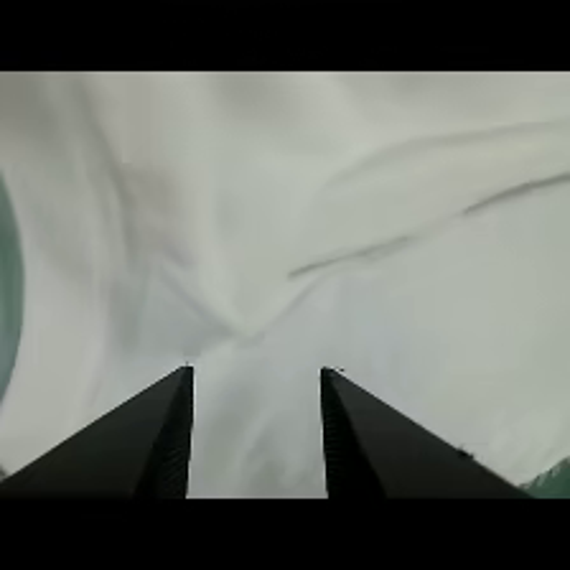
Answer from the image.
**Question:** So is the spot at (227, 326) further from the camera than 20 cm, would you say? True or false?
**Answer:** True.

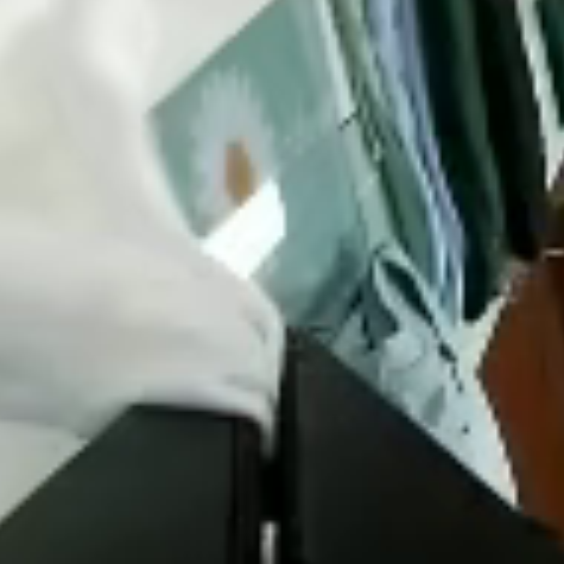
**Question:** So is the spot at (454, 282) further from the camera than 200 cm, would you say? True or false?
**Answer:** False.

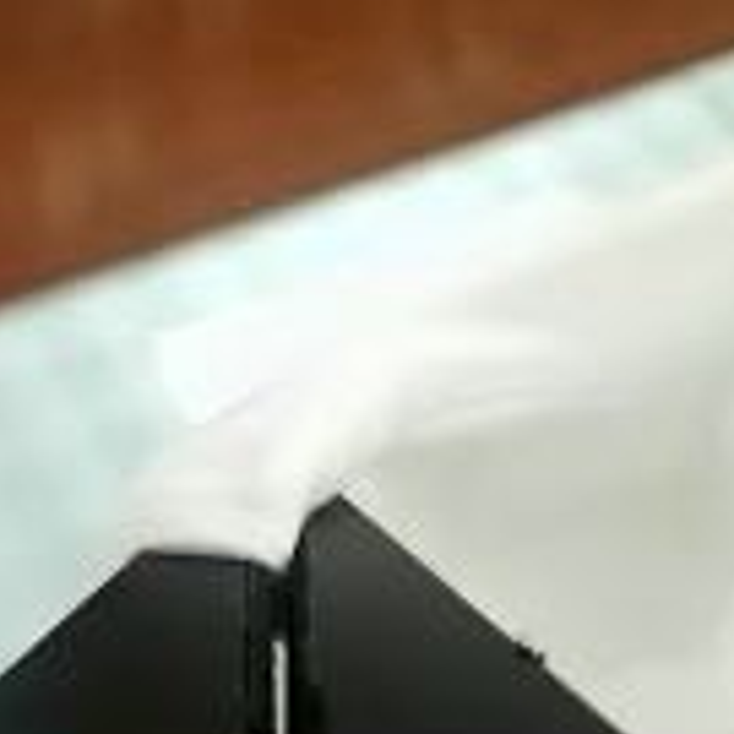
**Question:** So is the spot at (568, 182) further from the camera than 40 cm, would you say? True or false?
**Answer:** True.

